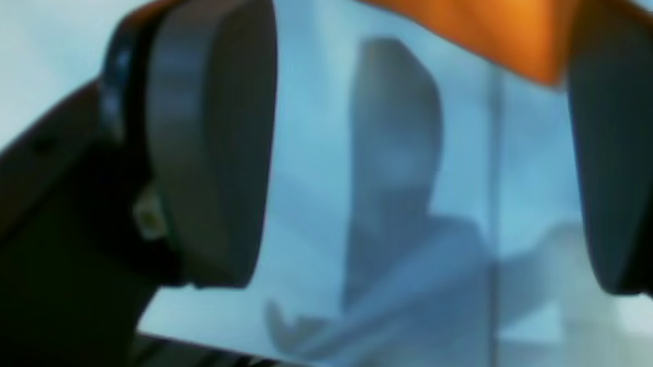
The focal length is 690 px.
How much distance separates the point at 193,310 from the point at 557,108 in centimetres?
12.6

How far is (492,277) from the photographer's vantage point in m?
0.17

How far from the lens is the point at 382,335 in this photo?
0.622 ft

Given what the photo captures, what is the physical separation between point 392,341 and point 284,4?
0.09 m

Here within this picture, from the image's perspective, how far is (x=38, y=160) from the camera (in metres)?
0.08

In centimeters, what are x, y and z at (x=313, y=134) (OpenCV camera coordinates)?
(-0.3, -1.3, 17.9)

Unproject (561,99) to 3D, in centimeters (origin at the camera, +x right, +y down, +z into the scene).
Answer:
(5.3, -1.9, 14.8)

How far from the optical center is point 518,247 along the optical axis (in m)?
0.16

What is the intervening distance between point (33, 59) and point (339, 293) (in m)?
0.11

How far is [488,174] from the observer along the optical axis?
16.1 cm

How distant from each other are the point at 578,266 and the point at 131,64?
11.5 cm

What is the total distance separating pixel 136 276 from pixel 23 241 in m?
0.02

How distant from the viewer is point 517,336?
0.17 metres

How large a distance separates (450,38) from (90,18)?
106mm

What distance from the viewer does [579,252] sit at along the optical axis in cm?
15.7

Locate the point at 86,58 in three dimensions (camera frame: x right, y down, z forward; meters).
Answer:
(-0.067, -0.036, 0.203)

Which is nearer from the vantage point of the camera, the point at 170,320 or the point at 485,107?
the point at 485,107

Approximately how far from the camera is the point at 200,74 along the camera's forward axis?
0.281 feet

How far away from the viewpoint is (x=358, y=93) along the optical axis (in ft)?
0.56
